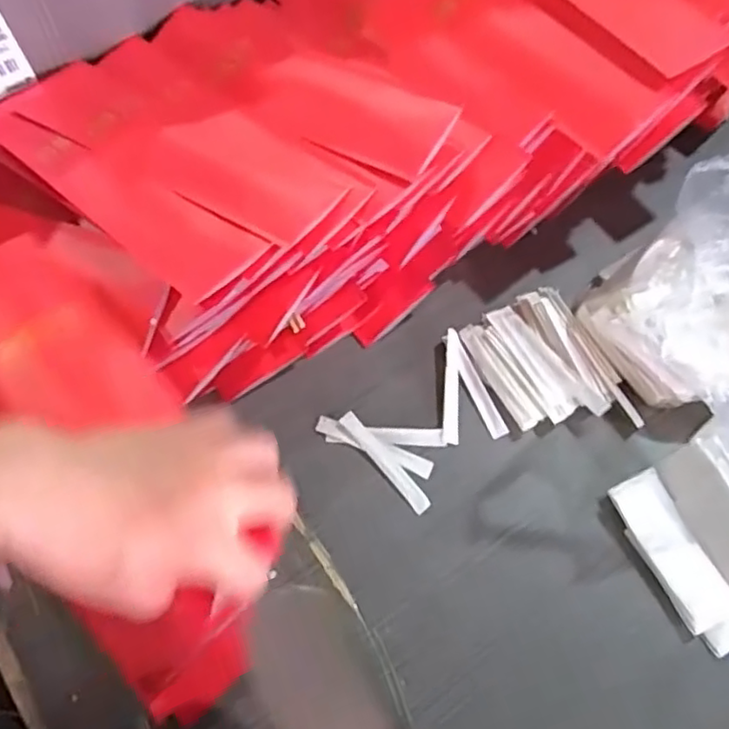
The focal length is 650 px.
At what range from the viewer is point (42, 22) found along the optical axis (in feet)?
1.728

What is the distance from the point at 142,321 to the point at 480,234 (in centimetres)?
26.9

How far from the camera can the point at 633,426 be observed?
492mm

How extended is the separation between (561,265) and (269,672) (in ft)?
1.316

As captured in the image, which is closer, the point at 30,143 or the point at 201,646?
the point at 201,646

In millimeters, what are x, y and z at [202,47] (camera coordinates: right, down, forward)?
(-134, -262, 554)

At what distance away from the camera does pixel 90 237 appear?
48.0 centimetres

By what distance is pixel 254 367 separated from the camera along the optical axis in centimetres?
50.8

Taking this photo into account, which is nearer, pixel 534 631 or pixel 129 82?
pixel 534 631

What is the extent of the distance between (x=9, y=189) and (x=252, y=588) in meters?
0.391

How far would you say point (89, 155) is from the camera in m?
0.494

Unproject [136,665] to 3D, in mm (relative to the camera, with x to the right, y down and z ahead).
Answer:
(-140, 185, 400)

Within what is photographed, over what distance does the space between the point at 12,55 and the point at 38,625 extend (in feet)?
1.409

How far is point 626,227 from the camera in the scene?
0.597m

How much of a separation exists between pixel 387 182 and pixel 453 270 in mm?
119

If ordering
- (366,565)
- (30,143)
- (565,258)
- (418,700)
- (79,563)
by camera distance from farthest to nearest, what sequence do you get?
(565,258) > (30,143) > (366,565) > (418,700) > (79,563)

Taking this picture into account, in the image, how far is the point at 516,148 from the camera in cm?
48.7

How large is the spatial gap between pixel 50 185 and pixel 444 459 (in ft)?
1.155

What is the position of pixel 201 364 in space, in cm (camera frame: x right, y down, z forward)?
(-11.2, 0.1, 45.5)

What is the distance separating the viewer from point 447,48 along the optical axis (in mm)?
526

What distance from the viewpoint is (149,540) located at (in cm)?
28.2

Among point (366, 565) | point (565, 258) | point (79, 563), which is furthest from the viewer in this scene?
point (565, 258)

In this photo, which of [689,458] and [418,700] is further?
[689,458]
